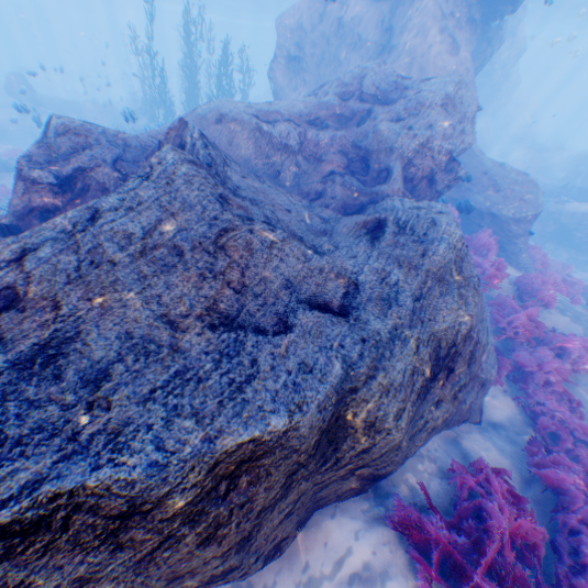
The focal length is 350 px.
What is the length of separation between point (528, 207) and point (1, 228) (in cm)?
1451

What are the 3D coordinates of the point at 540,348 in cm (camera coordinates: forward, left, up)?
(800, -550, -124)

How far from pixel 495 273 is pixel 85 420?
397 inches

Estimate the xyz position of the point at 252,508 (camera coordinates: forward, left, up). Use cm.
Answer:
(281, 34, -175)

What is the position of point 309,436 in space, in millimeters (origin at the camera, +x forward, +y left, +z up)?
(2796, -120, -1150)

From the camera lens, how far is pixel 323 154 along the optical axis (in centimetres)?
878

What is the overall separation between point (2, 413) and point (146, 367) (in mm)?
904

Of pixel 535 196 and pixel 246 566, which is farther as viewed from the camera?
pixel 535 196

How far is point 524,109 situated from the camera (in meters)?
37.5

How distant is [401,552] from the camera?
3.89m

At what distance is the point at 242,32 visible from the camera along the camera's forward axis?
77563mm

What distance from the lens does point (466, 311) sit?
14.7ft

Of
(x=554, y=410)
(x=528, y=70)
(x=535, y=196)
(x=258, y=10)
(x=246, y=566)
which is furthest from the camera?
(x=528, y=70)

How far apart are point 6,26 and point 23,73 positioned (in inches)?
1139

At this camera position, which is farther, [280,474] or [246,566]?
[246,566]

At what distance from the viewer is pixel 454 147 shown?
28.3ft

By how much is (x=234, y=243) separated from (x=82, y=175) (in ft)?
13.9

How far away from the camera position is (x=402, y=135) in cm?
848

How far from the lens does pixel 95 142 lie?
21.5ft

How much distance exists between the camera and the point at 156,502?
2232mm

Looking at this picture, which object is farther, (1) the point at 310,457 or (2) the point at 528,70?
(2) the point at 528,70

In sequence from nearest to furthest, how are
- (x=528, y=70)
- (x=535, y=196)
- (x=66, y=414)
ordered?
1. (x=66, y=414)
2. (x=535, y=196)
3. (x=528, y=70)

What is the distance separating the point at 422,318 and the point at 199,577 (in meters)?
3.30
